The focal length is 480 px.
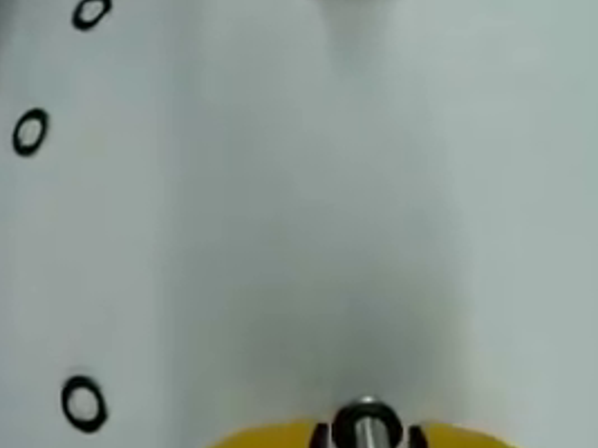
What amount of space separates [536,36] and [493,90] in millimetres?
31

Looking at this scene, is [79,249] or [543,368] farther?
[79,249]

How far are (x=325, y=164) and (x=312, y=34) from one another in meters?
0.05

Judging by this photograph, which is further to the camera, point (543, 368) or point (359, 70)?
point (359, 70)

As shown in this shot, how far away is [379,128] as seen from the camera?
0.470 feet

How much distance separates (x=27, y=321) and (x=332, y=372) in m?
0.11

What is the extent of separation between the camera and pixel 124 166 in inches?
5.94

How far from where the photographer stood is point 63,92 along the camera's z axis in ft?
0.53

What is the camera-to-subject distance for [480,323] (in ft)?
0.42

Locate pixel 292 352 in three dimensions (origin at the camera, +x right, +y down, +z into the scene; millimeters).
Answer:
(-2, 37, 133)

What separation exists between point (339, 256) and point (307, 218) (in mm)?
15

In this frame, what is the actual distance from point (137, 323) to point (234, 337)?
3.2 cm

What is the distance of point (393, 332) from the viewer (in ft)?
0.43

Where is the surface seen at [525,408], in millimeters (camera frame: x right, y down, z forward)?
(66, 55, 122)

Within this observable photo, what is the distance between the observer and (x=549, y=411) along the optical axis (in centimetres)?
12.0

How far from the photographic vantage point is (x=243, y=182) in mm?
145

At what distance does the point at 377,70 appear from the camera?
0.484 feet

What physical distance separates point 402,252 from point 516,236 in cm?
3.6

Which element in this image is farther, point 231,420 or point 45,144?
point 45,144

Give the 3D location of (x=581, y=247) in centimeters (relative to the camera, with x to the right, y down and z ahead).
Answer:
(8.7, 0.8, 12.9)

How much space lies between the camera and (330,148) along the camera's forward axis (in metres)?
0.14
